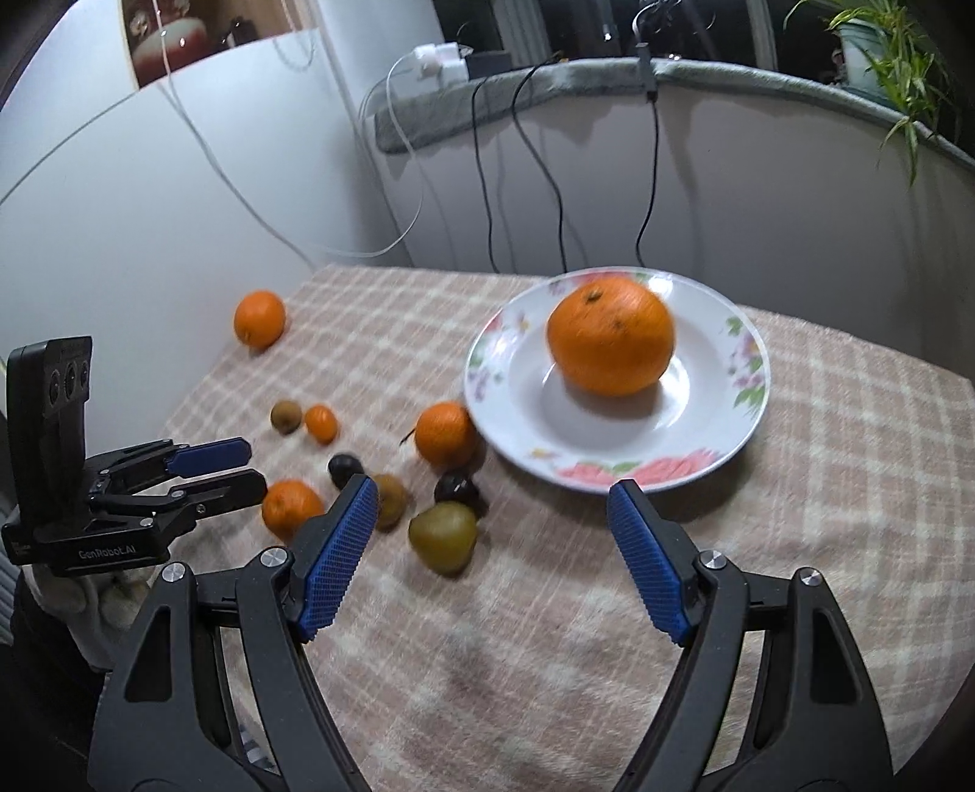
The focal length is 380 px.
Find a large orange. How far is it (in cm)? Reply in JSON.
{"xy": [610, 334], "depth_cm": 17.7}
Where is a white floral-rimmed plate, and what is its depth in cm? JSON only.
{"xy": [665, 435], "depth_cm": 18.4}
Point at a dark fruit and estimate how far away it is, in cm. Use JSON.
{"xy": [343, 466], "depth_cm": 20.9}
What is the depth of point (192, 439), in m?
0.294
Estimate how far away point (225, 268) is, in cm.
38.3
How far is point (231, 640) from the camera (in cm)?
14.7
